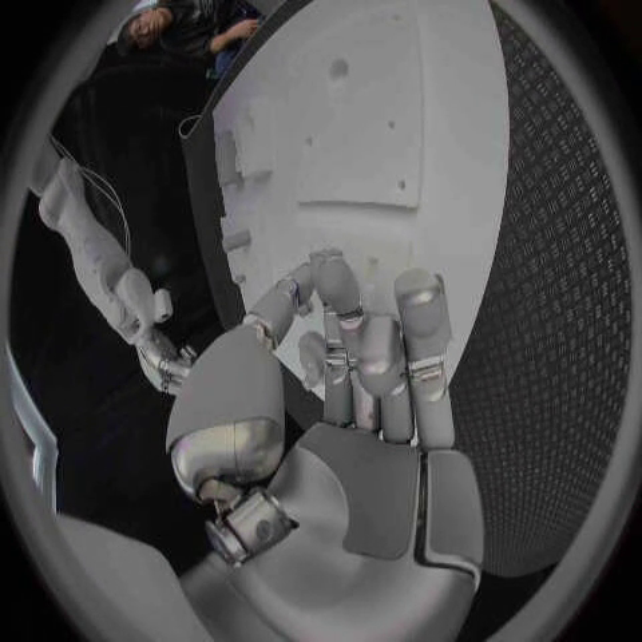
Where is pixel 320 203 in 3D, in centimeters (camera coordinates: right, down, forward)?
(-0.3, -8.4, 14.6)

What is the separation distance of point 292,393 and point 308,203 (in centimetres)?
31.1

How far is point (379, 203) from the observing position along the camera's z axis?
0.112 metres

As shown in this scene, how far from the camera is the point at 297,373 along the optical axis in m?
0.308

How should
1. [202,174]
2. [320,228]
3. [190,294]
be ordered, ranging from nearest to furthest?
[320,228] → [202,174] → [190,294]

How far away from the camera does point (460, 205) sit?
77mm

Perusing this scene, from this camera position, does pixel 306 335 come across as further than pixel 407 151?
Yes

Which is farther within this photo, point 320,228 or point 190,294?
point 190,294

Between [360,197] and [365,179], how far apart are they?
1.1cm

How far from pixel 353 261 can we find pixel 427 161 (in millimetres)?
78

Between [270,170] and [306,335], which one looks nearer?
[270,170]

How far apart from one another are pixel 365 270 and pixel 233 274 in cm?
28.2

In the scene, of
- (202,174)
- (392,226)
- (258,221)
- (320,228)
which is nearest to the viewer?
(392,226)

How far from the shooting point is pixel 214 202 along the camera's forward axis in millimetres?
320

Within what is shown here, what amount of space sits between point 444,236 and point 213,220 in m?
0.454

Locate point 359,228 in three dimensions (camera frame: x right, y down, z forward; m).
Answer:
(0.027, -0.058, 0.130)

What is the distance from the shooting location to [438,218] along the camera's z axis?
0.089 metres

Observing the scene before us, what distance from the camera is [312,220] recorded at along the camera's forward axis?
15.7 cm

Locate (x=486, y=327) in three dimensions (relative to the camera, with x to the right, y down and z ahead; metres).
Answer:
(0.111, 0.002, 0.093)

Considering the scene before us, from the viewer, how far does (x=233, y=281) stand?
1.250 feet

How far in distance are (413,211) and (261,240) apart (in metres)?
0.186

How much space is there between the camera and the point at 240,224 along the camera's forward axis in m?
0.235

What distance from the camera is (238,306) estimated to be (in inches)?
16.17
